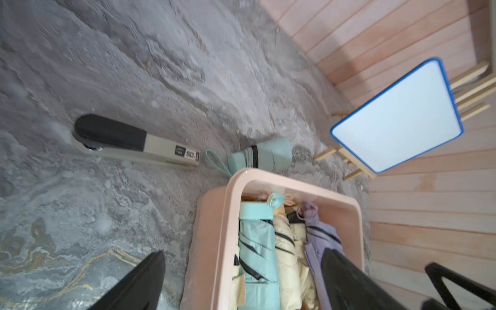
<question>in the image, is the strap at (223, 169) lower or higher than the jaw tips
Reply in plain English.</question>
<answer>The strap at (223, 169) is higher in the image.</answer>
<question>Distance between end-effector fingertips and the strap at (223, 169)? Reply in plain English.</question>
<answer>23.2 centimeters, roughly.</answer>
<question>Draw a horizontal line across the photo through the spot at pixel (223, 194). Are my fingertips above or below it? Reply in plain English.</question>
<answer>In the photo, the fingertips are below the spot at pixel (223, 194).</answer>
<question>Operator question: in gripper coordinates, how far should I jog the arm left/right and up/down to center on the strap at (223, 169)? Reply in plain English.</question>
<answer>Move the gripper 3.8 centimeters to the left and 7.4 centimeters down.</answer>
